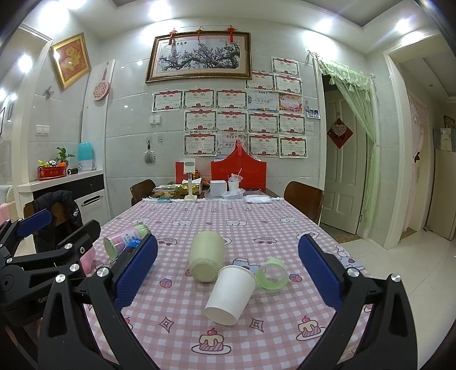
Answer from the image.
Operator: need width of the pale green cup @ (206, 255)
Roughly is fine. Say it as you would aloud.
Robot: seven centimetres
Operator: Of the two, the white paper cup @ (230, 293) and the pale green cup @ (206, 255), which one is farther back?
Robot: the pale green cup
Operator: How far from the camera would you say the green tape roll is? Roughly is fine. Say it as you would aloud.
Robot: thirty-one centimetres
